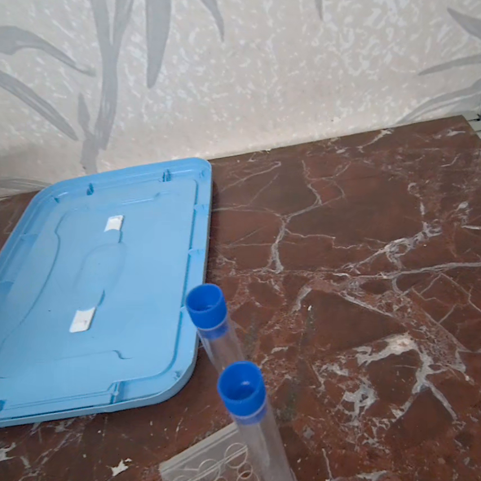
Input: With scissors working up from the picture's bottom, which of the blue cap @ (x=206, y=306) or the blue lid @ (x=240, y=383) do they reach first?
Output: the blue lid
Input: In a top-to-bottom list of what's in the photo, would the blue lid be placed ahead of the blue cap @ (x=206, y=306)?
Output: no
